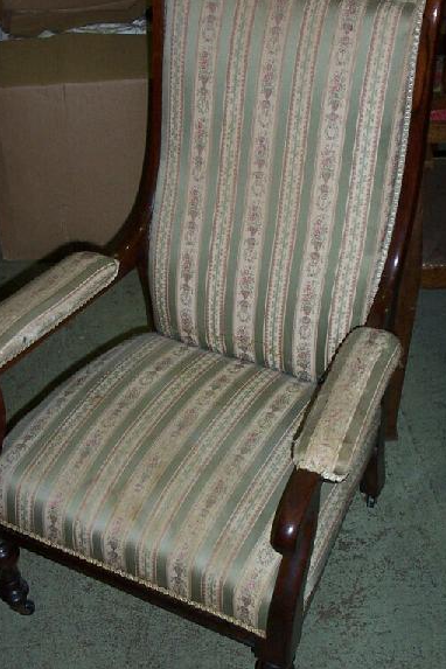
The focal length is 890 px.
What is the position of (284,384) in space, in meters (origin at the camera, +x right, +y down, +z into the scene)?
(0.11, 0.09, 1.61)

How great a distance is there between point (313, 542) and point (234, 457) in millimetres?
196

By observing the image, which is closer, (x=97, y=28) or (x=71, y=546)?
(x=71, y=546)

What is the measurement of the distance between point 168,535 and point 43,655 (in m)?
0.54

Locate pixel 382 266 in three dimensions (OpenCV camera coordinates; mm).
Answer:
(269, -115, 1495)

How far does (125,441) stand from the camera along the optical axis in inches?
58.9

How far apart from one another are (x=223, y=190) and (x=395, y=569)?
0.88 meters

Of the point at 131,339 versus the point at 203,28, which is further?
the point at 131,339

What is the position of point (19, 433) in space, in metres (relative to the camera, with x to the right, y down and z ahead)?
(-0.35, 0.17, 1.54)

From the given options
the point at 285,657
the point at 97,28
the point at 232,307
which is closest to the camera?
the point at 285,657

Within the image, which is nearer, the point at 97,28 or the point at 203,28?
the point at 203,28

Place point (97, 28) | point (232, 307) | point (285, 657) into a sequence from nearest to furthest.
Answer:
1. point (285, 657)
2. point (232, 307)
3. point (97, 28)

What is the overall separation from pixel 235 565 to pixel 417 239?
798 mm

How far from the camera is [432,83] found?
140 cm

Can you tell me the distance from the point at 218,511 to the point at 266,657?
9.4 inches

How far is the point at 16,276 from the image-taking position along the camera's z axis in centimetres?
271

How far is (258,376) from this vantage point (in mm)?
1631

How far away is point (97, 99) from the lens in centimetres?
244

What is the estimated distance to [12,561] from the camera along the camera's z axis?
1676 mm

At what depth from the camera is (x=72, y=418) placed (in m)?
1.54

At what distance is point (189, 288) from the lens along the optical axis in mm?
1656

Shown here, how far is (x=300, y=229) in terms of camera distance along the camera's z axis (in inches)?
60.0

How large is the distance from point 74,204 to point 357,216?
1.36 m
